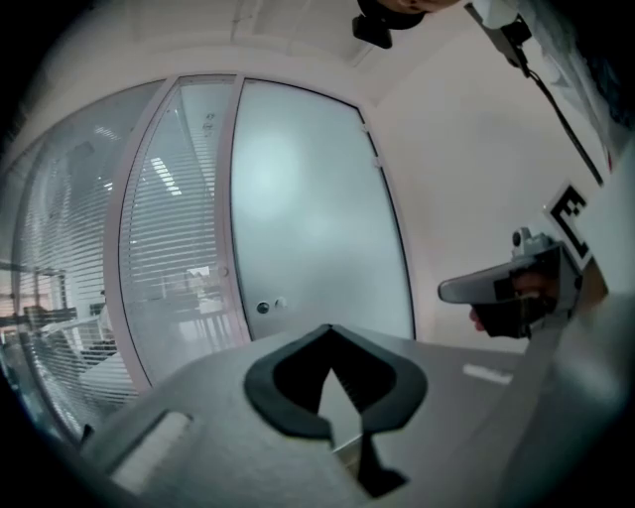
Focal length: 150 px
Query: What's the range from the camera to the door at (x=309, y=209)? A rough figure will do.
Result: Approximately 23in.
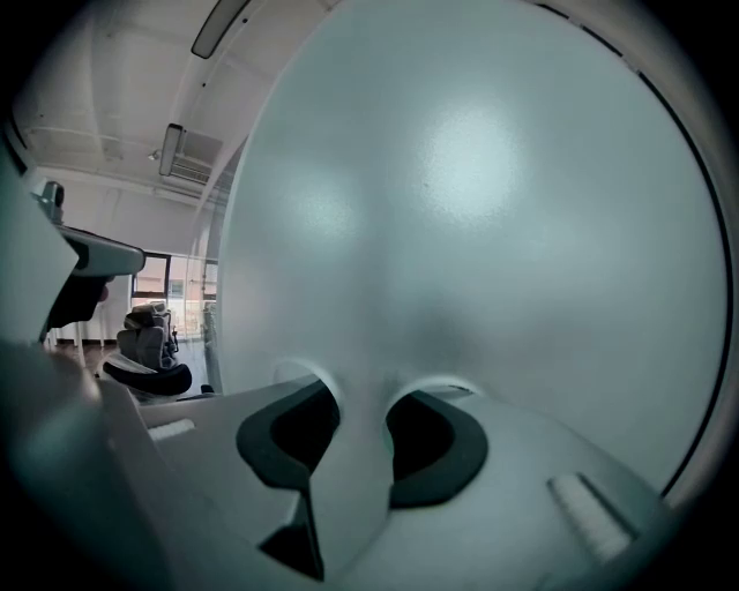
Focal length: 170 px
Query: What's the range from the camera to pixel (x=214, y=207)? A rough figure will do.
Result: Approximately 43in.
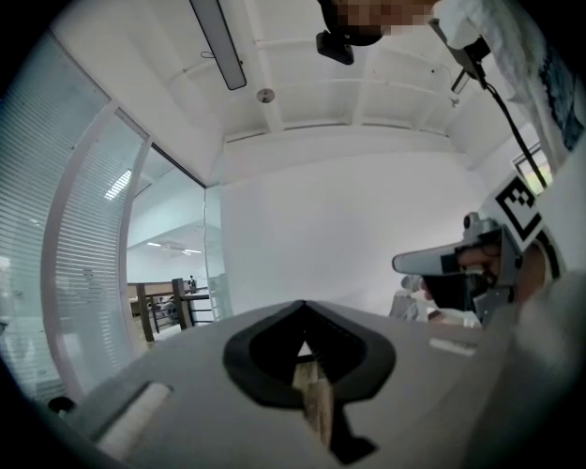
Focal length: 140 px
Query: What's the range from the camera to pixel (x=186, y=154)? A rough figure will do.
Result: Approximately 44in.
